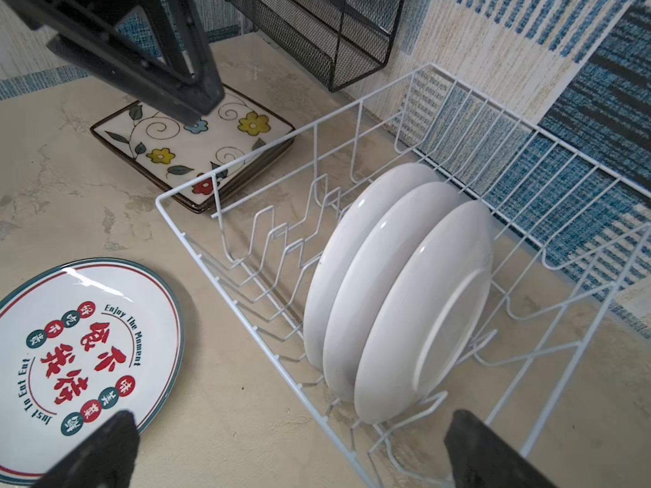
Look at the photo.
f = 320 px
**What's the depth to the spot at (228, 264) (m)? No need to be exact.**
0.39 m

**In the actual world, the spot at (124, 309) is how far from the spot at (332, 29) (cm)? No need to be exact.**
56 cm

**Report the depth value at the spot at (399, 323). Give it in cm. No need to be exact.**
23 cm

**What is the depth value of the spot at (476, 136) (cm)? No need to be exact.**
52 cm

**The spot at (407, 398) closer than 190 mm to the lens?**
no

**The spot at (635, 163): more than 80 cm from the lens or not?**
no

